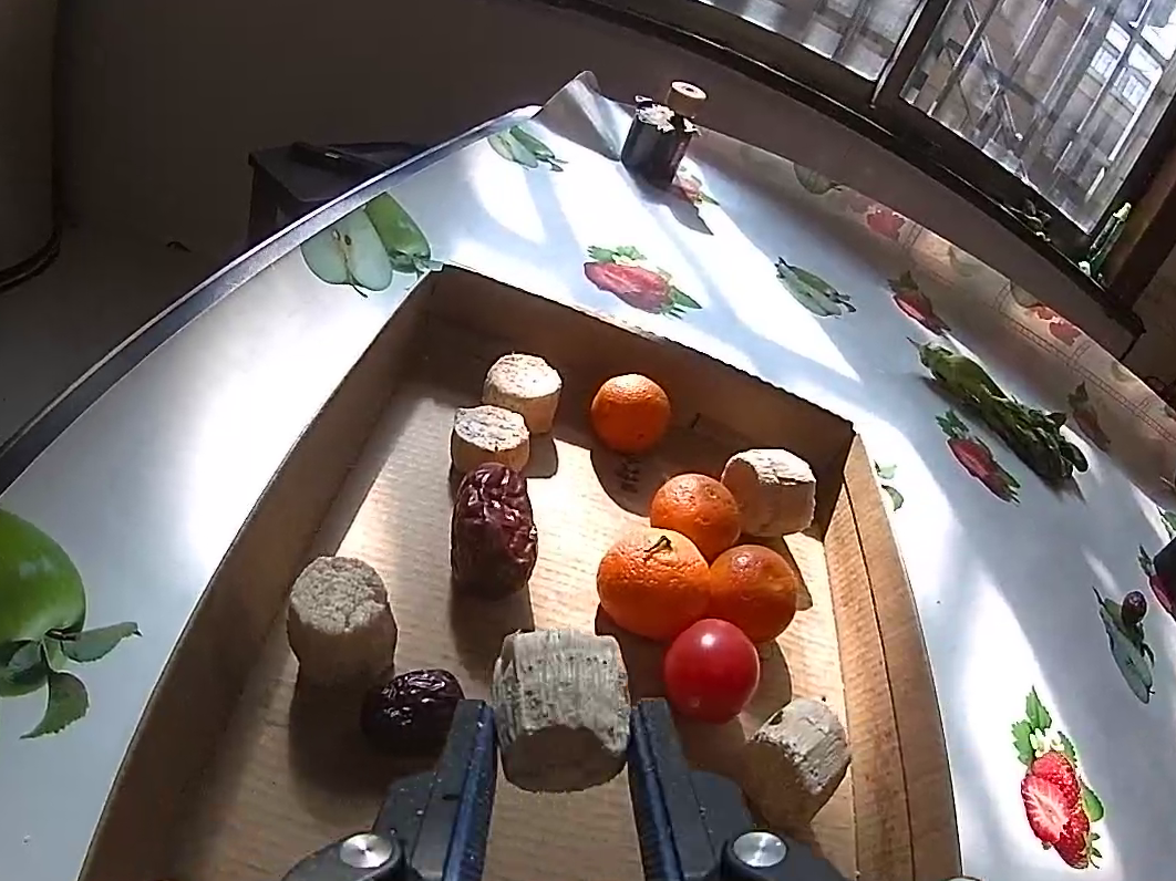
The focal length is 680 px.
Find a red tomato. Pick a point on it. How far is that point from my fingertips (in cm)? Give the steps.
Where the fingertips would meet: pixel (561, 718), depth ≈ 13.1 cm
Red tomato: pixel (710, 663), depth ≈ 18.8 cm
Ahead = object depth - fingertip depth = 18.8 - 13.1 = 5.7 cm
Right of the fingertips ≈ 4.2 cm
Down from the fingertips ≈ 0.0 cm
Straight-line distance = sqrt(ahead^2 + right^2 + down^2) = sqrt(5.7^2 + 4.2^2 + 0.0^2) = 7.1 cm
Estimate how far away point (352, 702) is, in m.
0.173
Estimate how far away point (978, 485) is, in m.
0.385
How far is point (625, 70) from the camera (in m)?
1.044
